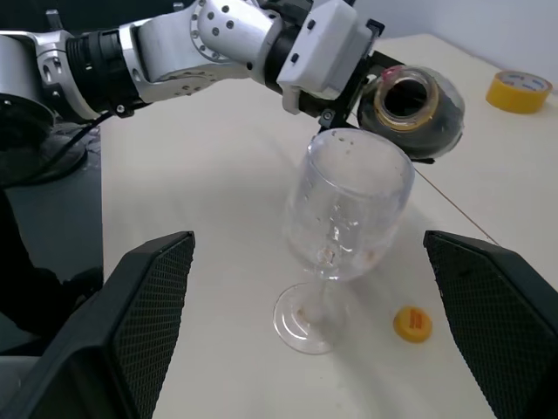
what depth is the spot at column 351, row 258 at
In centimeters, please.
20.0 cm
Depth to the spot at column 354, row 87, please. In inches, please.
9.1 in
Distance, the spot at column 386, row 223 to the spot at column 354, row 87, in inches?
3.9 in
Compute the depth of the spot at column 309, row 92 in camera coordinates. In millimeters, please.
230 mm
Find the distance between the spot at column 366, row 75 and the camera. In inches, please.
9.0 in
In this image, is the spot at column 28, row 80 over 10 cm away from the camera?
Yes
